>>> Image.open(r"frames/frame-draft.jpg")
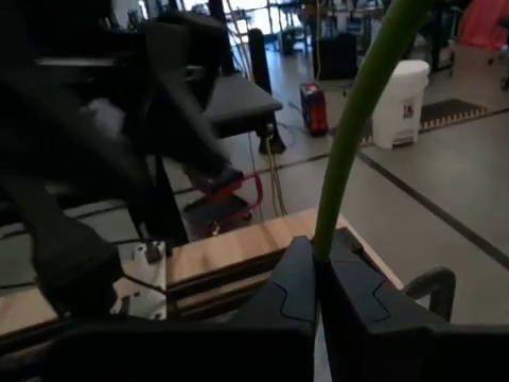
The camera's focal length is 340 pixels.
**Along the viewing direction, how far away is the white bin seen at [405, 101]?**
8.2 feet.

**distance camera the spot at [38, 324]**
1.7 feet.

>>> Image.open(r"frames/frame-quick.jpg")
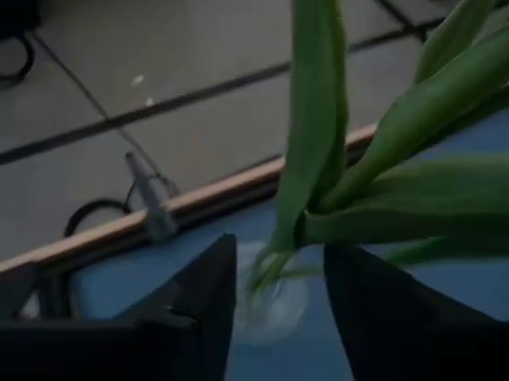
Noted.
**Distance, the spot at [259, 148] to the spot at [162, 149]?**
1.4 feet.

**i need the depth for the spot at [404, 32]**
6.3 feet.

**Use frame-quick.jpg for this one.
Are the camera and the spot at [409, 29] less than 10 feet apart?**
Yes.

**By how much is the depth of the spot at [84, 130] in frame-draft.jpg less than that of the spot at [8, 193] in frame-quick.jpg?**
4.1 feet.

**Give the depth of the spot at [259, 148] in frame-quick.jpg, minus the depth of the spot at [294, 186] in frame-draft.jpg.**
-3.1 feet.

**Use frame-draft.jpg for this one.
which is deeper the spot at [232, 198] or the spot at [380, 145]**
The spot at [380, 145].

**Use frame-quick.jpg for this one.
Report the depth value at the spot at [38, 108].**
5.2 feet.

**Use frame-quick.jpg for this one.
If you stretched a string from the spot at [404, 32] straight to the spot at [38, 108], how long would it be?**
6.4 feet.

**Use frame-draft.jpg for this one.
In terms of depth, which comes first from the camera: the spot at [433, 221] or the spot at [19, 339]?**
The spot at [19, 339].

